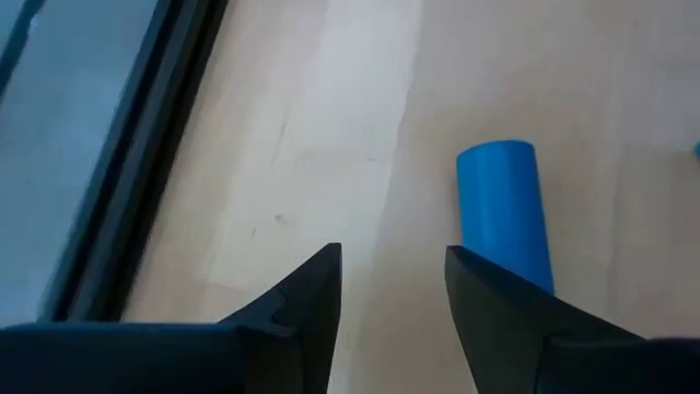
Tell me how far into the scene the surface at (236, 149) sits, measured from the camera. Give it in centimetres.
15.9 centimeters
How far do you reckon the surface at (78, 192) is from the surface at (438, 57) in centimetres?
16.7 centimeters
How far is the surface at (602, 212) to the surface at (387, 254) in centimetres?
8.8 centimeters
